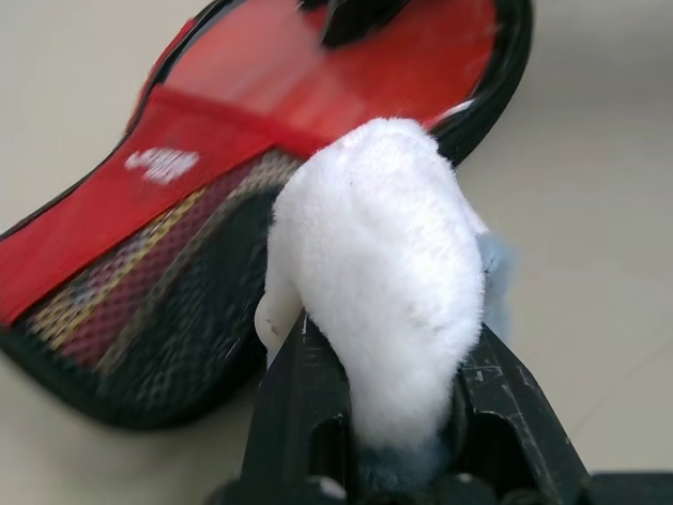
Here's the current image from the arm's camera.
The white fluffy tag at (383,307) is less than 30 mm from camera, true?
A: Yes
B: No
B
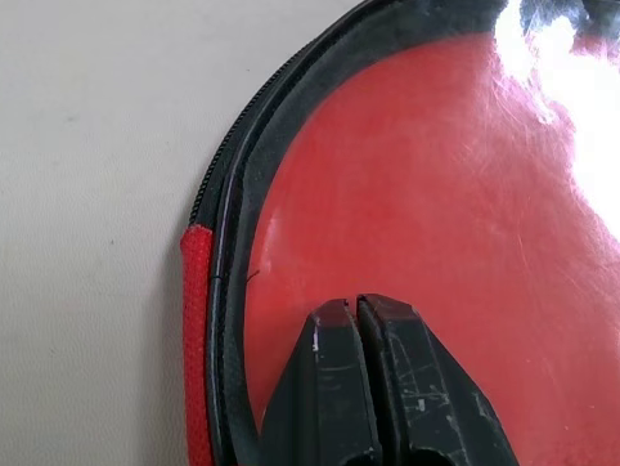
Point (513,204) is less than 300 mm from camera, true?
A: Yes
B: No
A
